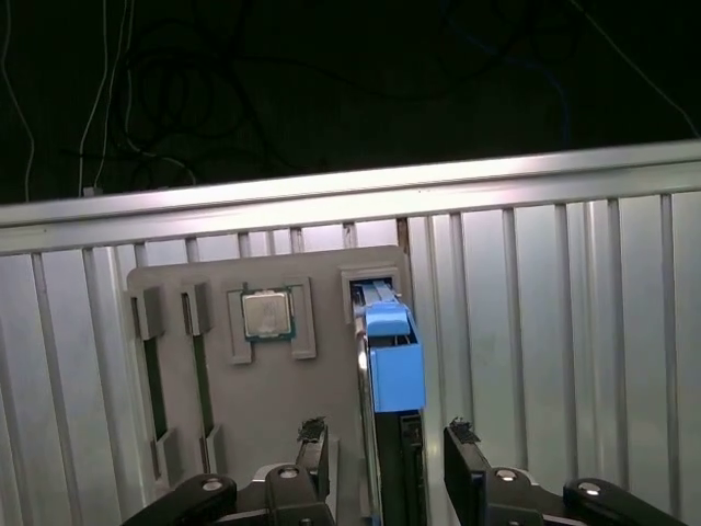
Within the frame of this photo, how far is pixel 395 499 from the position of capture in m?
0.179

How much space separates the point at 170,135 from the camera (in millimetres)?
1139

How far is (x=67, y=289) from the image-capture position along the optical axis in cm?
32.7

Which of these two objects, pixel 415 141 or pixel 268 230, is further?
pixel 415 141

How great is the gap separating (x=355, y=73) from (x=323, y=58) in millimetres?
91

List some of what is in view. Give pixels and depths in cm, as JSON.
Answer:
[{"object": "grey fixture plate", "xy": [274, 415], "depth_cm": 32.7}, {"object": "square silver chip", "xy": [267, 316], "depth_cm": 30.8}, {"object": "disk", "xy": [393, 374], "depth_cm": 17.0}]

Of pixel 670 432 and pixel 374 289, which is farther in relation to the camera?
pixel 670 432

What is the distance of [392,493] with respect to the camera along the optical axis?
179mm

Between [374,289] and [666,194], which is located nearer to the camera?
[374,289]

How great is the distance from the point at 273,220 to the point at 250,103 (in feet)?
3.015

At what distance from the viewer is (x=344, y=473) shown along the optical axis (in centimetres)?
33.2

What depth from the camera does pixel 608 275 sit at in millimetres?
327

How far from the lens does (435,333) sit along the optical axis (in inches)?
13.01

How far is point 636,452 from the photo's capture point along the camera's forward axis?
0.338m

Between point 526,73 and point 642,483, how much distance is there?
3.463 ft

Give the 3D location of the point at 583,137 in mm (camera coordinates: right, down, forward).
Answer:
(611, -343, 1127)

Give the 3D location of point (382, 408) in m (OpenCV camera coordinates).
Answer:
(0.013, 0.055, 0.171)
